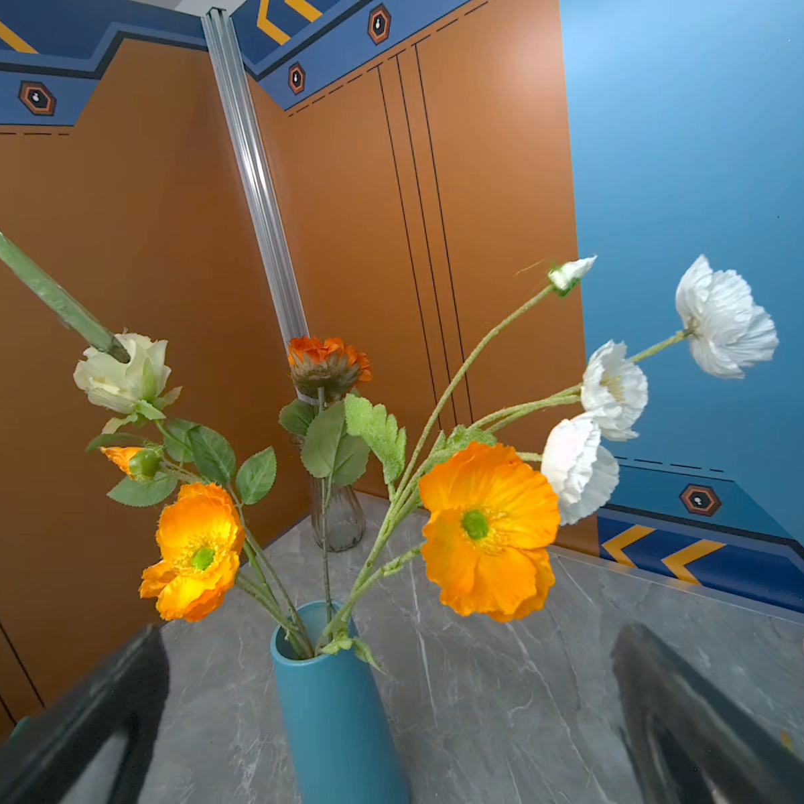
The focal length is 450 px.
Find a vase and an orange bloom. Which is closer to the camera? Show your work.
Vase: pixel (349, 768), depth ~ 37.7 cm
Orange bloom: pixel (488, 498), depth ~ 19.1 cm
Compare the depths: 19.1 < 37.7
Closer: orange bloom
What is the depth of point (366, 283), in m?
0.858
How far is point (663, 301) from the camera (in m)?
0.560
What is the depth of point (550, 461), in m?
0.207
